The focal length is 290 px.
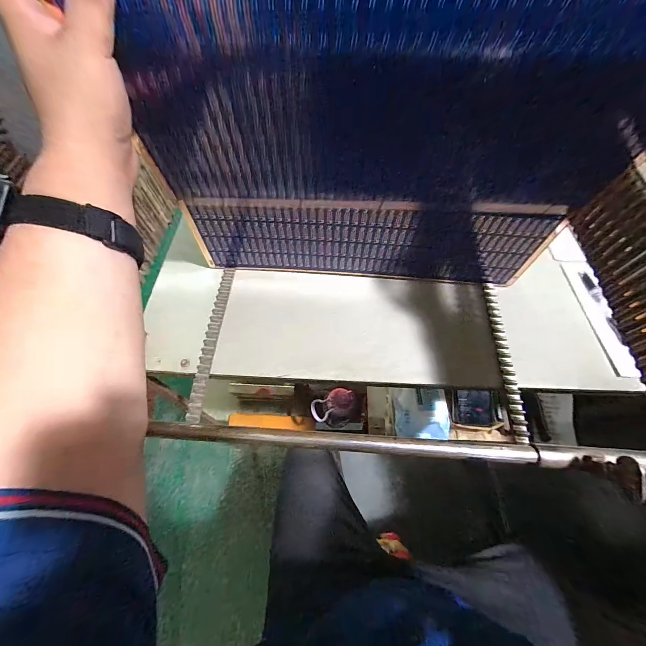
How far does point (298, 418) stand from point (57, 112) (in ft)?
2.56

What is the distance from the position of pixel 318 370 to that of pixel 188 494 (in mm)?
959

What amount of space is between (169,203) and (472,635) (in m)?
0.60

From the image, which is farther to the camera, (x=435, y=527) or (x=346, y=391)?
(x=435, y=527)

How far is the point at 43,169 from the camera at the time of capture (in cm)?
18.7

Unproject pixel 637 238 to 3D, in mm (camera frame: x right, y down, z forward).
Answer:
(312, -83, 283)

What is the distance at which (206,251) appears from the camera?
0.47m

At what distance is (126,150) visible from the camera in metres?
0.22

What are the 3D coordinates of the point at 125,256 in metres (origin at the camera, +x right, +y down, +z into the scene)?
(-0.145, -0.049, 0.210)

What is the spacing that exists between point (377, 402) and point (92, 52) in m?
0.63

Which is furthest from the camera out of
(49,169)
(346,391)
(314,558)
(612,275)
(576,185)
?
(346,391)

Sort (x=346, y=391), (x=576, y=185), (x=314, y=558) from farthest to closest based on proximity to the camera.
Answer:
(x=346, y=391) > (x=314, y=558) > (x=576, y=185)

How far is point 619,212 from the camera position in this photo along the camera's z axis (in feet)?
1.00

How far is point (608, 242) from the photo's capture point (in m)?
0.31

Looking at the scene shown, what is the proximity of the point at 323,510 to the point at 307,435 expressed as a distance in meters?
0.41

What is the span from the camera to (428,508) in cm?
101.6

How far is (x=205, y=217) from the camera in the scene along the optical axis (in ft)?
1.32

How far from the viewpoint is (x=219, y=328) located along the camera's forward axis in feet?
1.46

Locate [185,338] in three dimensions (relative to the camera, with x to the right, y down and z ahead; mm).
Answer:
(-223, 25, 463)

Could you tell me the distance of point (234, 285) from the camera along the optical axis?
0.48 m

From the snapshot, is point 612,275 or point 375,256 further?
point 375,256

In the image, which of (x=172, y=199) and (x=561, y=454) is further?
(x=172, y=199)

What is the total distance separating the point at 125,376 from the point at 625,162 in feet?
1.65
